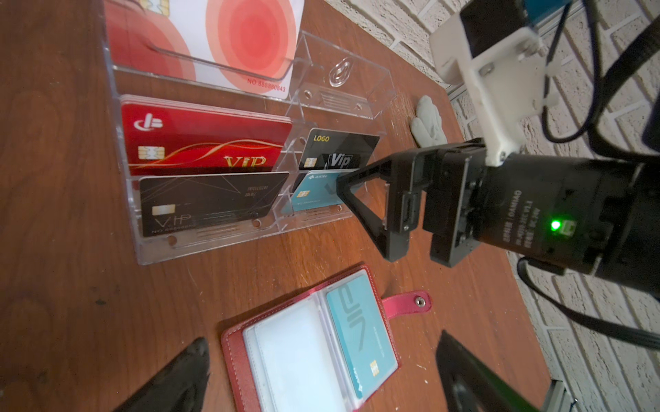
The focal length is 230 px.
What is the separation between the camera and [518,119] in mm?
138

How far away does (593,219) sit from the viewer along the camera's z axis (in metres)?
0.108

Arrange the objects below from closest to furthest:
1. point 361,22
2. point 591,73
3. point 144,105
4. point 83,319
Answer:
1. point 144,105
2. point 83,319
3. point 361,22
4. point 591,73

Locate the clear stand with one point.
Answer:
(198, 246)

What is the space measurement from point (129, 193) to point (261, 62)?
10.0 centimetres

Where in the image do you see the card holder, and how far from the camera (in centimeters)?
[232,342], 15.5 centimeters

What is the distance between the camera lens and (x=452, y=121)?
618 mm

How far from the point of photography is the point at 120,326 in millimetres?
129

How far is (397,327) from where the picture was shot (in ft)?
0.859

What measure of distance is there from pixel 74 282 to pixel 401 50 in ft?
2.116

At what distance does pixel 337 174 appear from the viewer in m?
0.198

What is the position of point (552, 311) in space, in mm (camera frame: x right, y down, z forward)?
(532, 209, 532)

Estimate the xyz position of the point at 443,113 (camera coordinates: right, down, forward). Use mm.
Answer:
(310, -245, 594)

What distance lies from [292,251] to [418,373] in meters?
0.200

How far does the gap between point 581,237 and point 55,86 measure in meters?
0.308

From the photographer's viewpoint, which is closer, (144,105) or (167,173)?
(144,105)

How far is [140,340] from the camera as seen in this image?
132mm

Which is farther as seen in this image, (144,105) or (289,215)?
(289,215)

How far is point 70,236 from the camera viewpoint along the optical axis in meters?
0.128
